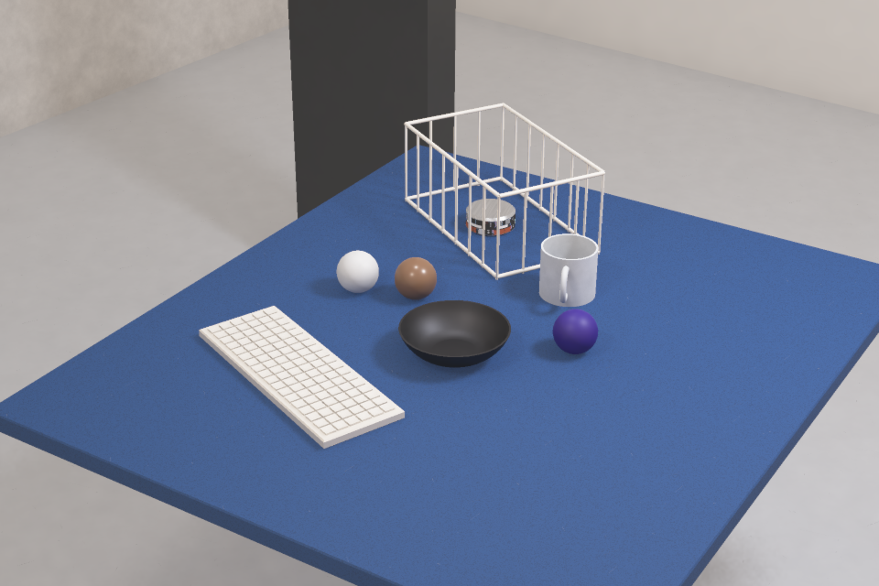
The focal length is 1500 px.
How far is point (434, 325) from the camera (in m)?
2.259
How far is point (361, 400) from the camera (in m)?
2.078
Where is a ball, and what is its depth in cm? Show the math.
Position in the image: (415, 278)
Opposite edges: (415, 257), (415, 299)
Size in the image = 299 - 257 = 42 px
Physical size ~ 6.5 cm
Distance = focal length * physical size / size in the image = 1500 * 6.5 / 42 = 232.1 cm
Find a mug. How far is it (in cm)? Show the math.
Position in the image: (568, 270)
Opposite edges: (540, 269), (596, 271)
Size in the image = sqrt((596 - 540)**2 + (271 - 269)**2) = 56 px
Physical size ~ 8.6 cm
Distance = focal length * physical size / size in the image = 1500 * 8.6 / 56 = 230.4 cm
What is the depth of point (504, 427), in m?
2.053
